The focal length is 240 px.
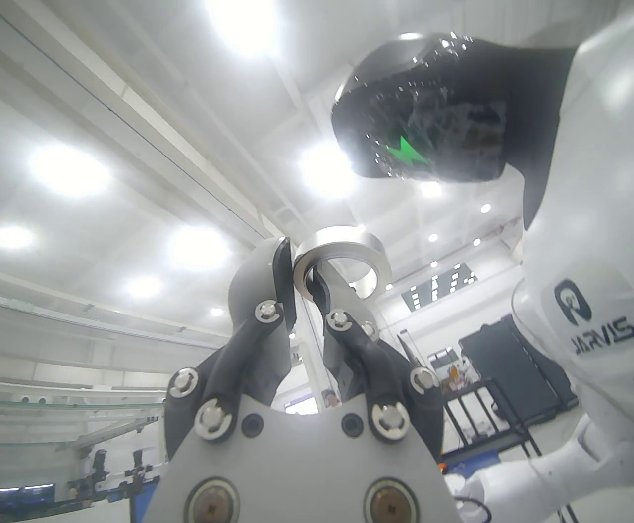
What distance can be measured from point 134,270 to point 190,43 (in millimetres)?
3637

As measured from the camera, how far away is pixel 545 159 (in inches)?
7.89

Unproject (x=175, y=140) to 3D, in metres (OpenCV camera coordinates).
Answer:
(-2.102, -1.937, 3.699)

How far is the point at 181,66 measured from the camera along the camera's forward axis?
341.9cm

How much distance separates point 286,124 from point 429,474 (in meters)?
5.078

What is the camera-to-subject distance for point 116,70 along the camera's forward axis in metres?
3.237

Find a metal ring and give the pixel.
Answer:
(342,234)

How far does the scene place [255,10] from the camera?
295.6 cm

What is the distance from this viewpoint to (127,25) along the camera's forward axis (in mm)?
2883

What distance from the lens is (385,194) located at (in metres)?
5.804

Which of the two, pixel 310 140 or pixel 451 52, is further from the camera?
pixel 310 140

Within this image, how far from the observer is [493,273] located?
6654mm

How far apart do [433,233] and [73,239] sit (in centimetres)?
807.9

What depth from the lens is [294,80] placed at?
3.790 m

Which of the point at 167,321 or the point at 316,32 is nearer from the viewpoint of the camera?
the point at 316,32

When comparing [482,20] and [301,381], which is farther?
[301,381]

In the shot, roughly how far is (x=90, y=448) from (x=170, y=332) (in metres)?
2.319

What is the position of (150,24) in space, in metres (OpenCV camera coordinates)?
(-2.136, -3.247, 2.925)
